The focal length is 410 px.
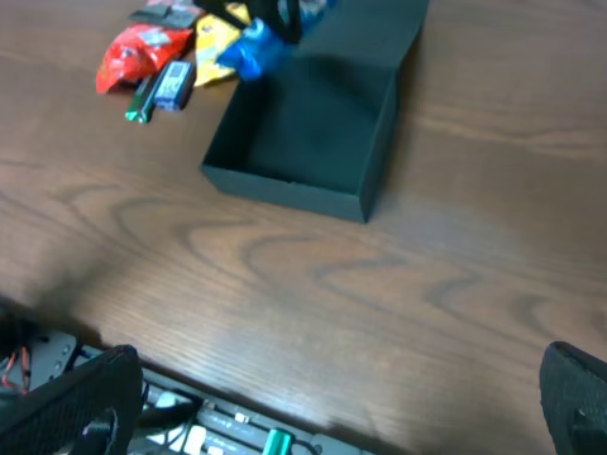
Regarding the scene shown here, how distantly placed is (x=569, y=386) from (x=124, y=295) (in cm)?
54.9

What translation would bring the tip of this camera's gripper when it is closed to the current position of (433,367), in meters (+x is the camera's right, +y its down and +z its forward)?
(0.132, 0.115, 0.336)

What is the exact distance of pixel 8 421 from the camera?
6.6cm

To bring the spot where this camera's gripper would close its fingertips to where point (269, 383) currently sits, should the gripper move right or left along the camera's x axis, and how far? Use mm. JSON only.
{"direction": "left", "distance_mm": 44}

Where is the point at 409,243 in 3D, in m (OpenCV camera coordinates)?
(0.127, 0.019, 0.484)

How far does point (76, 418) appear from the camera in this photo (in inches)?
3.04

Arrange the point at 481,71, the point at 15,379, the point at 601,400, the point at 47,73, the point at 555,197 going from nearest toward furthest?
the point at 601,400, the point at 555,197, the point at 15,379, the point at 481,71, the point at 47,73

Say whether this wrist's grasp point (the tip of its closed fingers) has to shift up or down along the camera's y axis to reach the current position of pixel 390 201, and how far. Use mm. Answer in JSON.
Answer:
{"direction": "up", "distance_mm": 67}

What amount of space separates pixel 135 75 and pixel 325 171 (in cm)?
32.5

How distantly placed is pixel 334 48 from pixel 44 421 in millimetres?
631

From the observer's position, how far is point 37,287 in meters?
0.581

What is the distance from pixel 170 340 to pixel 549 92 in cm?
57.7

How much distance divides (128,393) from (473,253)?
438 mm

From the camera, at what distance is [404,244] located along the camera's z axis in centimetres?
48.6

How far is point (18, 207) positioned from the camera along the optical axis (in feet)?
2.099

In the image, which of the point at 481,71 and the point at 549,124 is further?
the point at 481,71

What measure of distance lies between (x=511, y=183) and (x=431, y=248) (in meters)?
0.128

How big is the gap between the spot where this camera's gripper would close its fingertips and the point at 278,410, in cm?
39.5

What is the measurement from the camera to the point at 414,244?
0.483m

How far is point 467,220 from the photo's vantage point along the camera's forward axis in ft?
1.567

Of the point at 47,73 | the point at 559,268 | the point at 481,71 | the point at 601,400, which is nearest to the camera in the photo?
the point at 601,400

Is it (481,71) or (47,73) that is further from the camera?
(47,73)

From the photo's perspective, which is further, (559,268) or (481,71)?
(481,71)

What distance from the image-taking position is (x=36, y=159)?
2.190 feet

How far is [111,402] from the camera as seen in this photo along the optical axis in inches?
3.44

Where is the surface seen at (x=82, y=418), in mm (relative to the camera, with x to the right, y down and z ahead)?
(-41, 35, 79)

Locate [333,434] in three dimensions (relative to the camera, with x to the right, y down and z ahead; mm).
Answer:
(32, 218, 431)
